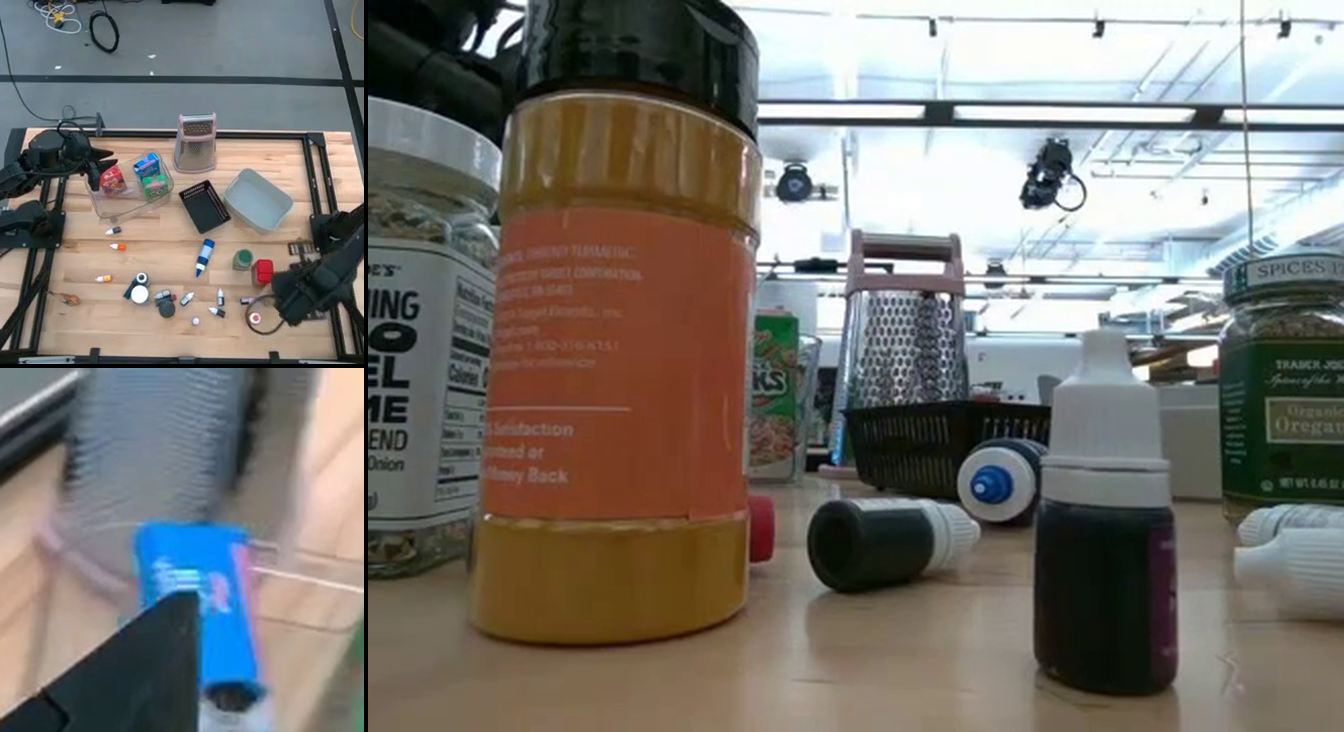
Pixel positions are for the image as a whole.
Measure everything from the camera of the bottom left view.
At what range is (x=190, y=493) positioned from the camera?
1.190ft

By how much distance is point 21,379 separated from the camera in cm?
191.9

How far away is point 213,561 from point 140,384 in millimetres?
119

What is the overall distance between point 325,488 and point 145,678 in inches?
16.55

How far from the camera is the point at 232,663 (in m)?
0.220

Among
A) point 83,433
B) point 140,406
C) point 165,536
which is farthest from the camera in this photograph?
point 83,433

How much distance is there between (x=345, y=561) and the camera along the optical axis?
0.449m

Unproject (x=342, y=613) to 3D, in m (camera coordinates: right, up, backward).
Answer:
(0.085, -0.033, -0.422)

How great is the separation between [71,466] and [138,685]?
0.314m

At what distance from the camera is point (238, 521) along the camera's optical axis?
39.5 cm

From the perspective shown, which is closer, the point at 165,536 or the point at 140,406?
the point at 165,536

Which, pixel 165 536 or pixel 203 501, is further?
pixel 203 501

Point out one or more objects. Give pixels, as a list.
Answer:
- blue packet (198, 600)

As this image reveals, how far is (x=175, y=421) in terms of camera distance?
1.118 ft

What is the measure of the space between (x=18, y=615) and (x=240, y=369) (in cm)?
15.8

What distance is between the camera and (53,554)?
411mm

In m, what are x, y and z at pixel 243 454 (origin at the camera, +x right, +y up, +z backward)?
(0.028, 0.043, -0.359)

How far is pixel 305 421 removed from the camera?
41.4 centimetres
